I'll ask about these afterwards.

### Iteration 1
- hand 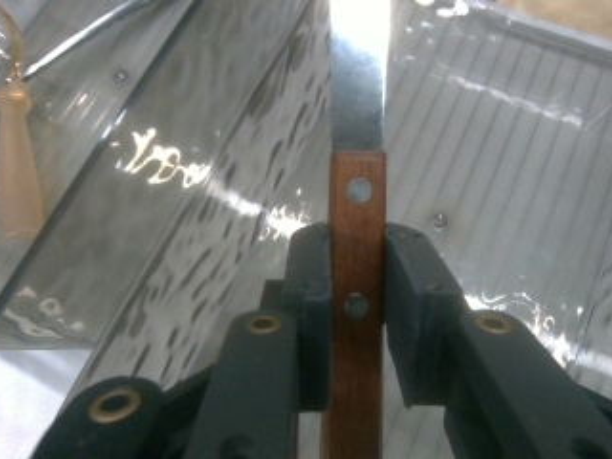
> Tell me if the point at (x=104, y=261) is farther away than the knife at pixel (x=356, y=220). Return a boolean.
True
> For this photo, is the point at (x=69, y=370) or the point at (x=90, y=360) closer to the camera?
The point at (x=90, y=360)

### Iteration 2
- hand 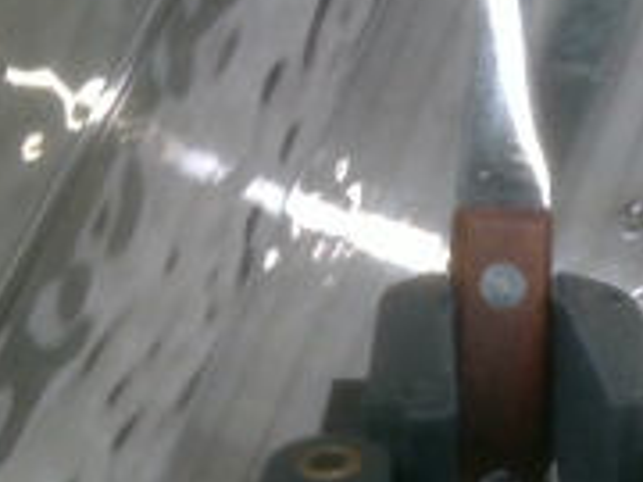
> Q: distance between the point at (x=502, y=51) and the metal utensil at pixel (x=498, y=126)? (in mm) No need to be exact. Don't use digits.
Eight millimetres
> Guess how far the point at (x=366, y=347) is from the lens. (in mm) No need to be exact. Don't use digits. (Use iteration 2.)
One hundred seventy millimetres
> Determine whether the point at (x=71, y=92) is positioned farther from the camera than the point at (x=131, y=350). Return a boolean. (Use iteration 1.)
True
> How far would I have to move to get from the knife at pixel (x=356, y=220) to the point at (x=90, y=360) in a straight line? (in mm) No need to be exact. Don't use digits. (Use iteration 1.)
Eighty-seven millimetres
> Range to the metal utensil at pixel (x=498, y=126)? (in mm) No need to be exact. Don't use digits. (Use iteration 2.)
Eighty-seven millimetres
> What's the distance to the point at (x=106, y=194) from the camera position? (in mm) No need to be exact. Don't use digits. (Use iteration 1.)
One hundred forty-six millimetres
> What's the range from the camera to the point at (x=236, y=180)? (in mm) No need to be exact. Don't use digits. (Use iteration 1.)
One hundred fifty-one millimetres
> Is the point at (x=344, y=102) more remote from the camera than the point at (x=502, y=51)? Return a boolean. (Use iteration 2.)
True
